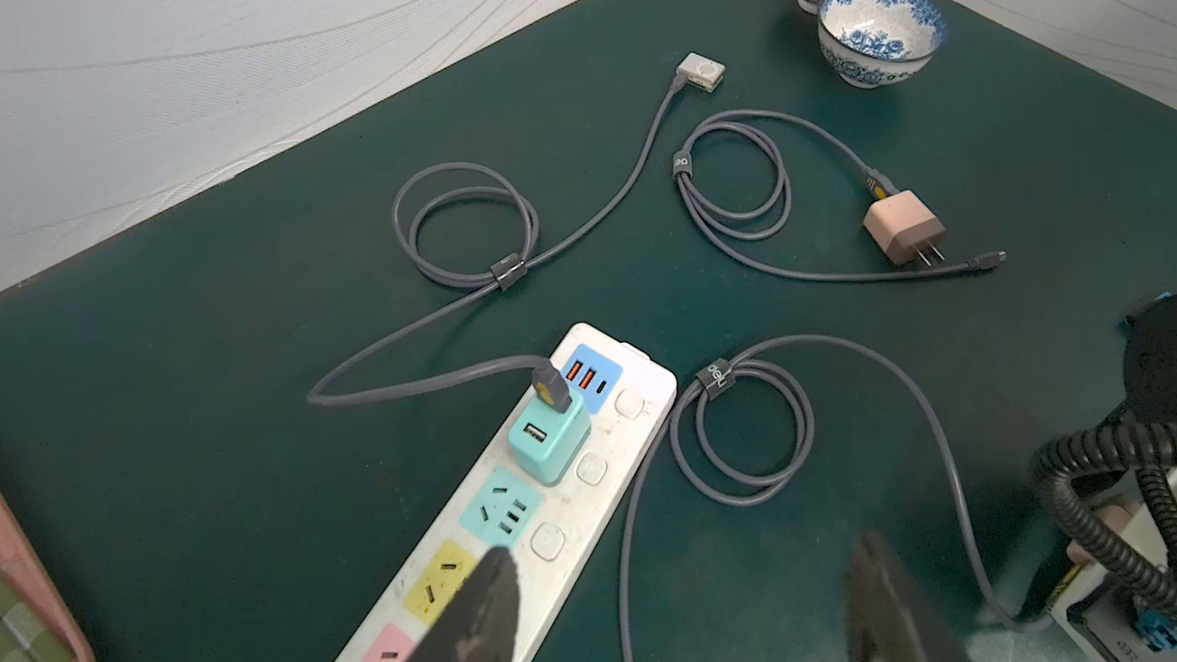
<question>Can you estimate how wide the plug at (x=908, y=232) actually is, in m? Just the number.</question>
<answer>0.046</answer>
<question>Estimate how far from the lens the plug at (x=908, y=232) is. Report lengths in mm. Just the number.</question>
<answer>421</answer>
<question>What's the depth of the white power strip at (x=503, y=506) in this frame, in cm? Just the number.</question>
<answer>30.6</answer>
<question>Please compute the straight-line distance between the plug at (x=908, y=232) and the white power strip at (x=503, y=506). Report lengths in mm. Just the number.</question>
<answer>331</answer>
